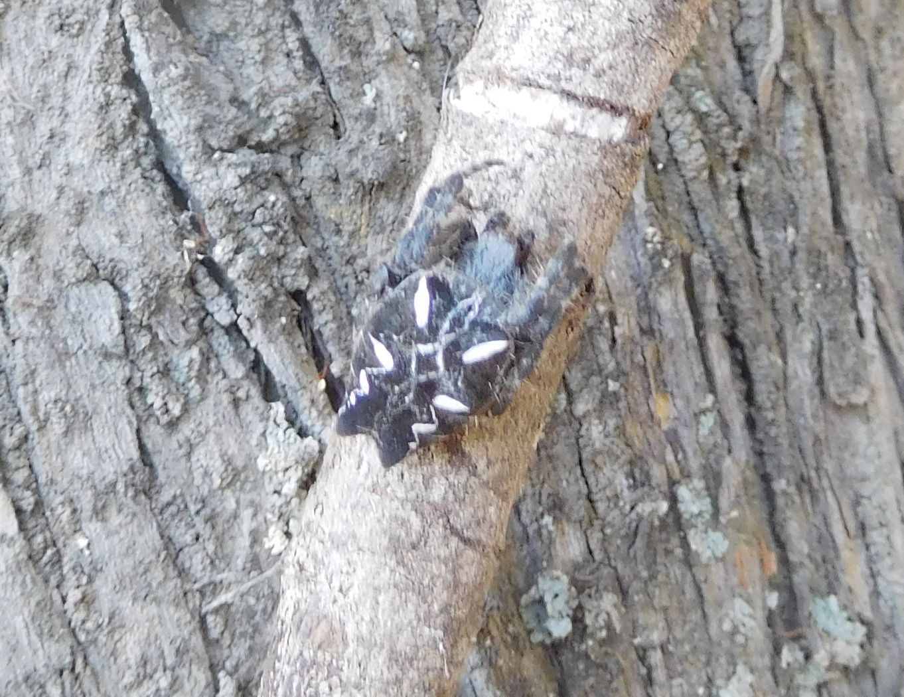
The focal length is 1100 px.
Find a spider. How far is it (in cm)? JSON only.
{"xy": [451, 325], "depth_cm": 7.6}
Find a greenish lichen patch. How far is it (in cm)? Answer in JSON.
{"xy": [699, 521], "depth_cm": 11.4}
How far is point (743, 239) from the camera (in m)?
0.123
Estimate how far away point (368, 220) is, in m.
0.112
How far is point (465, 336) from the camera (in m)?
0.076
